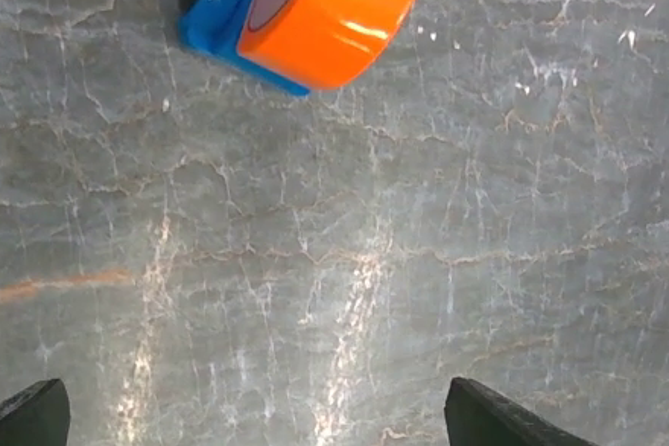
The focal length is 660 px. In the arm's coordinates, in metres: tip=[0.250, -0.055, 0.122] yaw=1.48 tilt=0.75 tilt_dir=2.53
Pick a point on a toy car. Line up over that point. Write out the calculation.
Toy car: at (295, 5)
Spot straight below the gripper: (130, 289)
Gap right in the image ≈ 0.033 m
Gap up in the image ≈ 0.090 m
Image right, in the arm's axes = (cos(yaw), sin(yaw)) = (cos(1.48), sin(1.48)) = (0.091, 0.996)
Image up, in the arm's axes = (-sin(yaw), cos(yaw)) = (-0.996, 0.091)
Move = gap right × image right + gap up × image up = 0.033 × (0.091, 0.996) + 0.090 × (-0.996, 0.091) = (-0.087, 0.041) m
New position = tip + move = (0.250, -0.055) + (-0.087, 0.041) = (0.163, -0.014) m
Length of the move = √((-0.087)² + 0.041²) = 0.096 m
Lined up already (within 0.02 m)? 0.096 ≥ 0.02, so no
